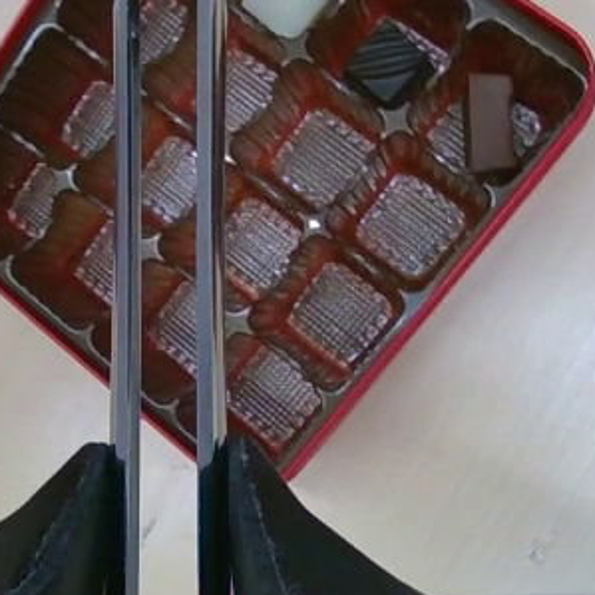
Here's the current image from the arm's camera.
Tell me if the chocolate at pixel <391, 66> is wider than 0.5 inches. Return a boolean.
true
In the actual world, the tray at pixel <361, 215> is how far from the chocolate at pixel <391, 66> in inches?
2.2 inches or so.
